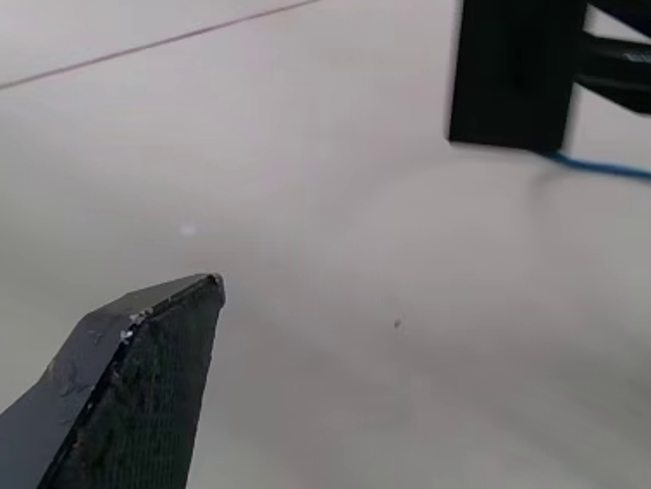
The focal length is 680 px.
**Question:** What depth does the camera see pixel (18, 484) at?
Options: 2.9 cm | 5.9 cm
**Answer:** 5.9 cm

**Question:** How far back from the lens is pixel (402, 346)?
Options: 23.3 cm | 8.3 cm | 13.9 cm
**Answer:** 23.3 cm

**Question:** pixel (527, 6) further from lens than pixel (131, 417)
Options: Yes | No
**Answer:** Yes

**Question:** Guess how far pixel (539, 100) is from the lens.
Options: 6.8 cm | 3.5 cm | 13.0 cm | 1.8 cm
**Answer:** 13.0 cm

**Question:** What's the camera's distance to pixel (453, 469)?
Options: 13.3 cm | 19.9 cm
**Answer:** 19.9 cm

